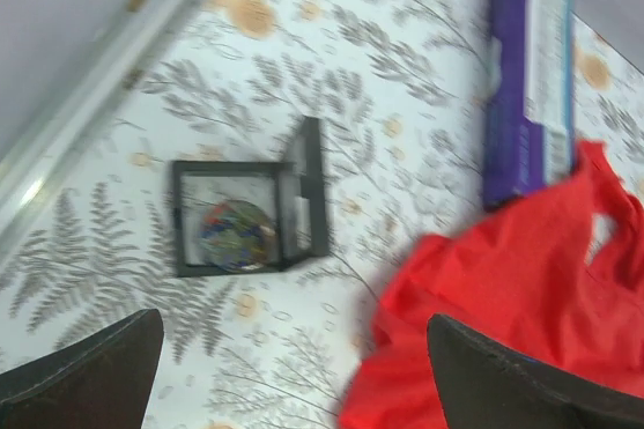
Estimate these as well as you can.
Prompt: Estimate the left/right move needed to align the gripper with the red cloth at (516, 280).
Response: 157 mm right

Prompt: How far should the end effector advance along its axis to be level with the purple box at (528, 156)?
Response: 166 mm

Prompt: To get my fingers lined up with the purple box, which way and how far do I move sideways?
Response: 153 mm right

